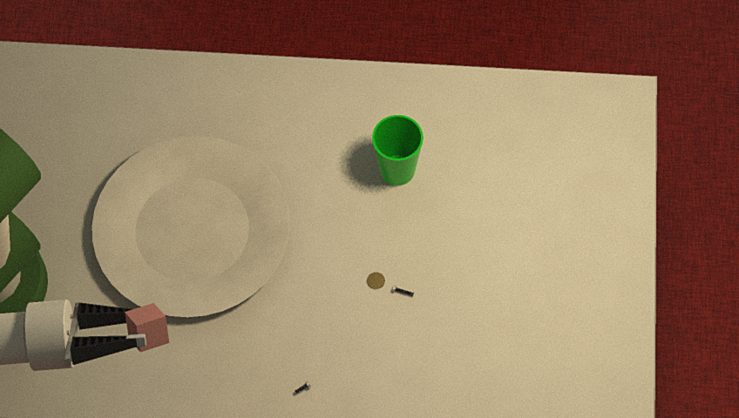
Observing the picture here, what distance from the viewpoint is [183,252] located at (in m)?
2.39

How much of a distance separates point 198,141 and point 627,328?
61.7cm

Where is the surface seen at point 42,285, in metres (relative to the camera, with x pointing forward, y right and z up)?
(2.345, -0.418, -0.097)

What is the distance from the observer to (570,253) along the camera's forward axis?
2386 millimetres

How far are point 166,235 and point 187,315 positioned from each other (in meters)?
0.12

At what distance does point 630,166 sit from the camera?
2.44 meters

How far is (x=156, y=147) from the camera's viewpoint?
7.998ft

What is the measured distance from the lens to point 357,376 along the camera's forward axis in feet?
7.61

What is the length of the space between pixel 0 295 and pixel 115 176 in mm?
227

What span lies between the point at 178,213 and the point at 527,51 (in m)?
1.16

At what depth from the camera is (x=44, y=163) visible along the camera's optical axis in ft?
8.04

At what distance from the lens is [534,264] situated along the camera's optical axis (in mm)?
2381

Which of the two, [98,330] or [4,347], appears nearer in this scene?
[4,347]

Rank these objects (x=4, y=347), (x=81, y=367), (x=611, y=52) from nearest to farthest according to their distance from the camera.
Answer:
(x=4, y=347)
(x=81, y=367)
(x=611, y=52)

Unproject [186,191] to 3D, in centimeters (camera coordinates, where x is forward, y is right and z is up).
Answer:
(242.7, -24.2, 2.4)

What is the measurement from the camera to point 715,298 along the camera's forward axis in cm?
319.0

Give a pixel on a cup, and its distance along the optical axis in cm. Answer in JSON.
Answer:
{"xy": [397, 148], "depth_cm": 242.9}

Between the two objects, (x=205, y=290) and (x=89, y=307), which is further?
(x=205, y=290)

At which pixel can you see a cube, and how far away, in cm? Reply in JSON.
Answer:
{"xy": [148, 326], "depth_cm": 194.7}
